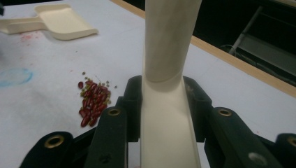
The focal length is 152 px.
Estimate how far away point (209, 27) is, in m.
1.715
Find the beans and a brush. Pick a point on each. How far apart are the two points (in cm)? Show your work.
Beans: pixel (93, 100), depth ≈ 23.8 cm
Brush: pixel (164, 122), depth ≈ 7.9 cm
Gap in the image plane ≈ 9.5 cm
Depth gap = 23.8 − 7.9 = 15.9 cm
Straight-line distance = √(gap in the image plane² + depth gap²) = √(9.5² + 15.9²) = 18.5 cm
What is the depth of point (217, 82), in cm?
33.5
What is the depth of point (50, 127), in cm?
20.2
